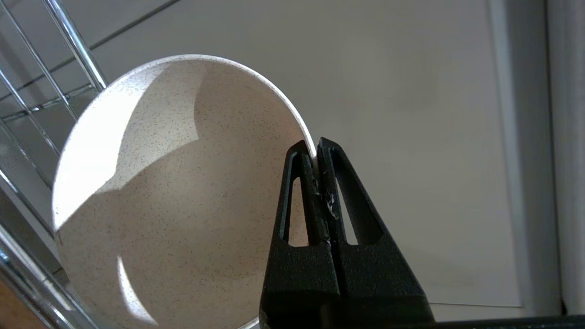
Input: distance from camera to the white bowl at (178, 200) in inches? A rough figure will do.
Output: 7 inches
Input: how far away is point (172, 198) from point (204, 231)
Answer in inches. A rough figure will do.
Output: 1 inch
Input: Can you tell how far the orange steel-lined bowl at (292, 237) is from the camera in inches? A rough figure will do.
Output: I can't find the orange steel-lined bowl in this picture.
